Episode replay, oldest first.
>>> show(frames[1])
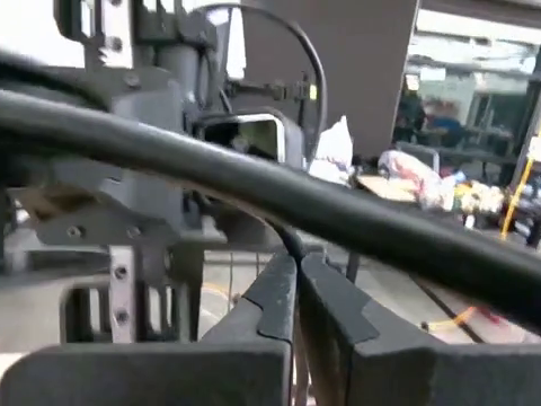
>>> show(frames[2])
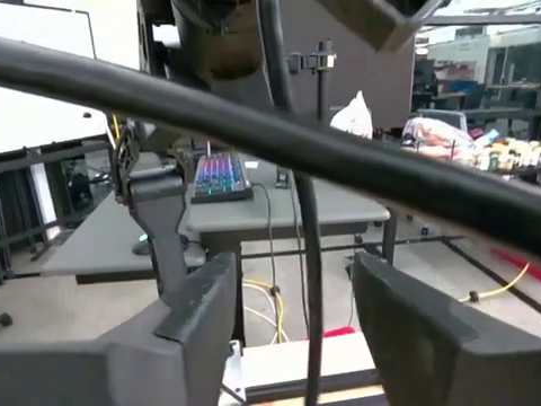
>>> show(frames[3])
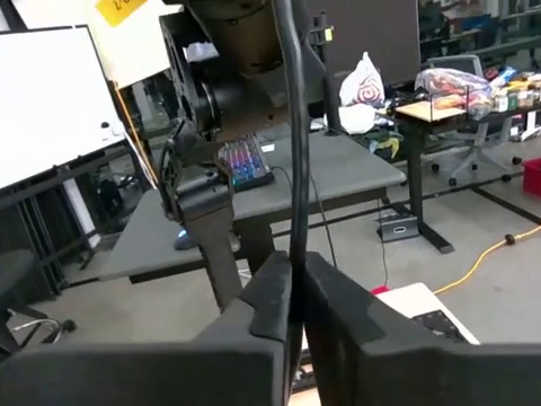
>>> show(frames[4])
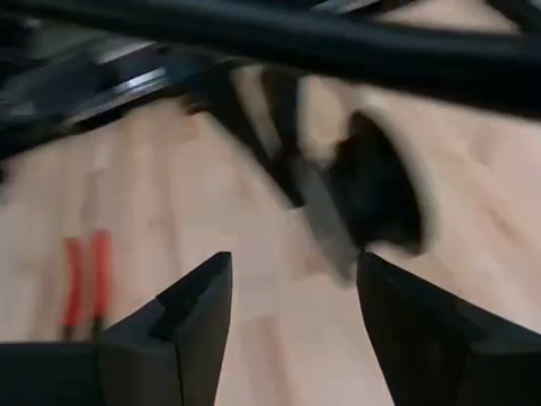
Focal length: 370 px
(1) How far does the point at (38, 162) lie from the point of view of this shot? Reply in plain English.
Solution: It's roughly 1.7 feet from the lens.
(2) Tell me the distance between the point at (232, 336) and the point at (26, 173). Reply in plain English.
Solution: ~1.4 feet
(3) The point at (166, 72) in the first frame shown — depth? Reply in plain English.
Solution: I'd say 0.5 feet.
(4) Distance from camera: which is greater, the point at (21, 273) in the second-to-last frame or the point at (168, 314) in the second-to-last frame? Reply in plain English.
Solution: It's the point at (168, 314) in the second-to-last frame.
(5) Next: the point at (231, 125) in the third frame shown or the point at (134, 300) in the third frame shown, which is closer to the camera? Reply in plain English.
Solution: Pretty sure it's the point at (231, 125) in the third frame shown.
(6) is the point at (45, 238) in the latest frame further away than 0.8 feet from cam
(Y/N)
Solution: Y
